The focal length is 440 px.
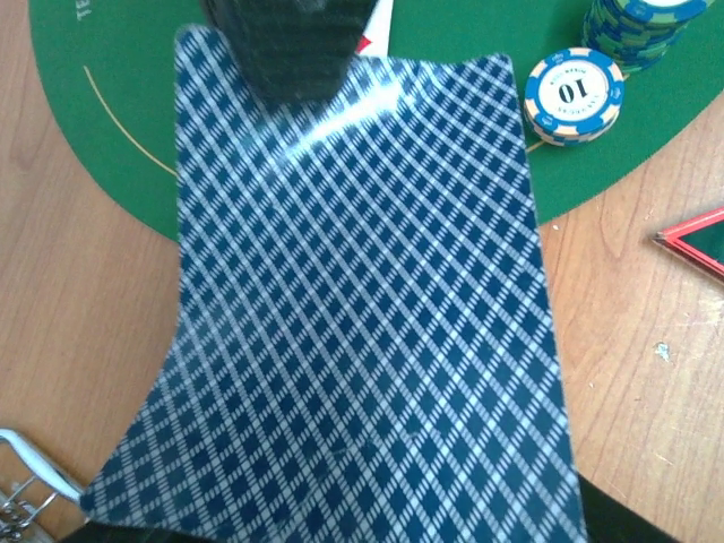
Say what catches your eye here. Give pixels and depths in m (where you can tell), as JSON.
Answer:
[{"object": "red-edged triangle", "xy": [696, 236], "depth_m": 0.191}, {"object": "playing card", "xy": [362, 318]}]

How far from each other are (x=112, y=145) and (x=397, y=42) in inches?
7.52

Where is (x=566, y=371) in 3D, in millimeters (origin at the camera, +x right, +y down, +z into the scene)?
(95, 45, 201)

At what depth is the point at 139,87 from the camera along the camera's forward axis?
28.4cm

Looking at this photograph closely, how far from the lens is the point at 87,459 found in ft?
0.865

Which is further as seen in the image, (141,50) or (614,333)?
(141,50)

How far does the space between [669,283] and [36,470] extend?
355 mm

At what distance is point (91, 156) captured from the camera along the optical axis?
0.288 meters

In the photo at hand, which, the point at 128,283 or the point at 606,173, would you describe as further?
the point at 128,283

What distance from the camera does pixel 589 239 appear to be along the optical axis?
0.676ft

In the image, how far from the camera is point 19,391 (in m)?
0.283

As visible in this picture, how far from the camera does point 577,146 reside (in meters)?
0.210

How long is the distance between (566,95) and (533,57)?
0.042 meters

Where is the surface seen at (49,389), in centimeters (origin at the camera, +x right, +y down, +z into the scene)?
(-19.6, 7.4, 27.7)

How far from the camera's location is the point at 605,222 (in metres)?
0.205

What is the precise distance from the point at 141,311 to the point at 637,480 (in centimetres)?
27.1

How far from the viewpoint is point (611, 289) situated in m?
0.201
